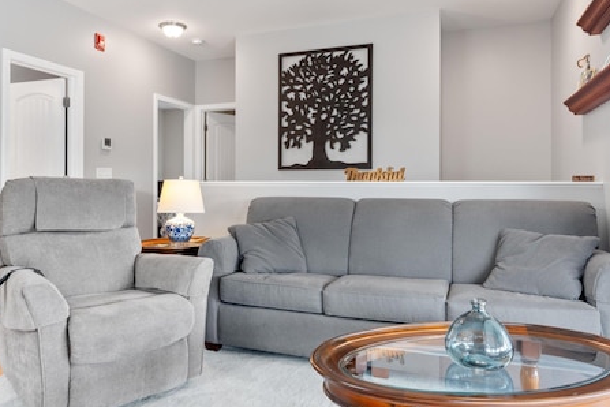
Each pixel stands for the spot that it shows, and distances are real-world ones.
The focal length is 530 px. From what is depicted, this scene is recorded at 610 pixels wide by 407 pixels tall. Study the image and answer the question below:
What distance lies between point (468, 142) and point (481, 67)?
2.51 feet

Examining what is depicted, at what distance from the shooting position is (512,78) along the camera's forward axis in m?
5.36

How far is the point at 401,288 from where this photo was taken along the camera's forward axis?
2815 millimetres

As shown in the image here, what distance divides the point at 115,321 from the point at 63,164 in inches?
108

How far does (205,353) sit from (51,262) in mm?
1060

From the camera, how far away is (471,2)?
15.2 feet

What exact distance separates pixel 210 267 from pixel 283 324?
589 mm

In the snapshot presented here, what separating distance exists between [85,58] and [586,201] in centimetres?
406

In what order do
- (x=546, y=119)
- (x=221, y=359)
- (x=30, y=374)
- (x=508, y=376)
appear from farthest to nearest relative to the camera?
(x=546, y=119)
(x=221, y=359)
(x=30, y=374)
(x=508, y=376)

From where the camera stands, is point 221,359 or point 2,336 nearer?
point 2,336

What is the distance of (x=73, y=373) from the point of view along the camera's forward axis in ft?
6.78

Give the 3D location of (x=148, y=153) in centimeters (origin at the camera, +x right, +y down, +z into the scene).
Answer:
(-164, -52, 540)

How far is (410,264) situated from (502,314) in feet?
2.54

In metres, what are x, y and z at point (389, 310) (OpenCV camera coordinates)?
(0.43, 0.55, 2.79)

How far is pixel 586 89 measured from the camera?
3.14 m

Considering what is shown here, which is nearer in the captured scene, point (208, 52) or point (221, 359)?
point (221, 359)

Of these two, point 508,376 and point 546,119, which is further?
point 546,119

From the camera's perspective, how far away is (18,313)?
1.97 meters

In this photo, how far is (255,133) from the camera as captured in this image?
544 centimetres

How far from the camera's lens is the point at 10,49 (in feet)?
12.4

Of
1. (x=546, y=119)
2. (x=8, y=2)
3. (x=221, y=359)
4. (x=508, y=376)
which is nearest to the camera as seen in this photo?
(x=508, y=376)

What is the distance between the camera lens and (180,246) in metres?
3.73

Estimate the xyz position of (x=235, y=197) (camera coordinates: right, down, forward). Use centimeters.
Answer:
(-58, -5, 437)
